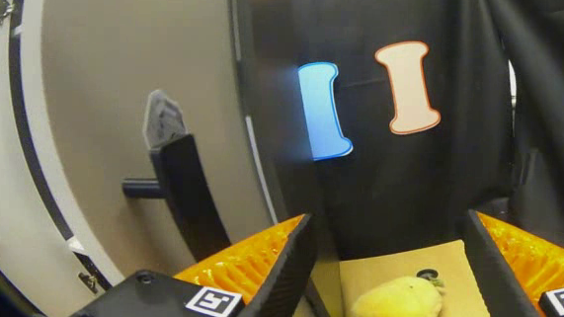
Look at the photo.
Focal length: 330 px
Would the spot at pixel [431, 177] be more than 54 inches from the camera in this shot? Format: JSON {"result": false}
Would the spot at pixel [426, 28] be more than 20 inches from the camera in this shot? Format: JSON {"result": true}
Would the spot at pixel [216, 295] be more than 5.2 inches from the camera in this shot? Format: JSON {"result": false}
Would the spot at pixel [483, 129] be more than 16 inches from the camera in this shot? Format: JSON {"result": true}
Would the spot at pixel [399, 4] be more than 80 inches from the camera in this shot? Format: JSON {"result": false}
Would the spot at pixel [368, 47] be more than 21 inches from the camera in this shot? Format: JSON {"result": true}
